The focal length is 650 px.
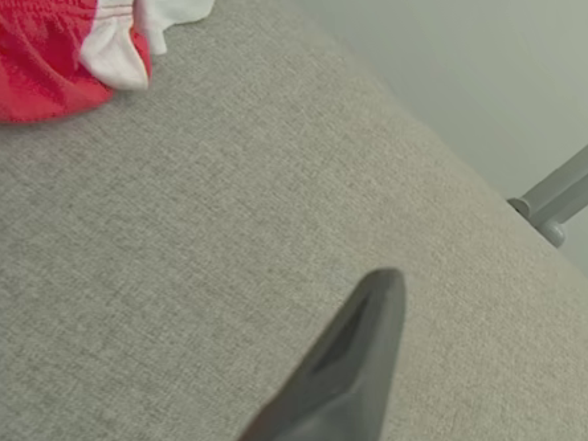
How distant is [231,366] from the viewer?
234mm

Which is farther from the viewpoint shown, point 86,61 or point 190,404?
point 86,61

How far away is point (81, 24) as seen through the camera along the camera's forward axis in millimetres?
252

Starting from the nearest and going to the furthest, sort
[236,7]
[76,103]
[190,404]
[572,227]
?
[190,404] < [76,103] < [236,7] < [572,227]

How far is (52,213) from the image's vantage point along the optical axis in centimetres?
23.6

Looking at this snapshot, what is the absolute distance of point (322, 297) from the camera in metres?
0.275

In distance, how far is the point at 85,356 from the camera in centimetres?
21.3

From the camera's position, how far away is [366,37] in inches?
29.17

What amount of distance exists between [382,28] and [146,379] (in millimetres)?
590

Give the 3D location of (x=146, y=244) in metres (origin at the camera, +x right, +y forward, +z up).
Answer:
(-0.047, 0.247, -0.009)

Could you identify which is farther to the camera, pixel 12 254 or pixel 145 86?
pixel 145 86

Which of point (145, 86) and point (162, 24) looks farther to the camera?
point (162, 24)

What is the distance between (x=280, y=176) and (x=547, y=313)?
18.7cm

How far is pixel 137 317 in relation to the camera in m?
0.228

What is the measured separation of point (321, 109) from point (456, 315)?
133 millimetres

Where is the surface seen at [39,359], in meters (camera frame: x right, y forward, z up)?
(-0.067, 0.206, -0.039)

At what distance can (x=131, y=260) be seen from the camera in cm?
24.0

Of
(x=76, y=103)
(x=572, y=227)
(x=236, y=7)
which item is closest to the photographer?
(x=76, y=103)

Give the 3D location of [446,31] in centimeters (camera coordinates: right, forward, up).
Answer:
(16.2, 70.4, 20.8)

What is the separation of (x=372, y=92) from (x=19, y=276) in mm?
266

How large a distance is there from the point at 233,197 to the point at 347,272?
2.20 inches

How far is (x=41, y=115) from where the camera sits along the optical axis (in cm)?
24.3

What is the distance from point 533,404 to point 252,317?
15.5cm
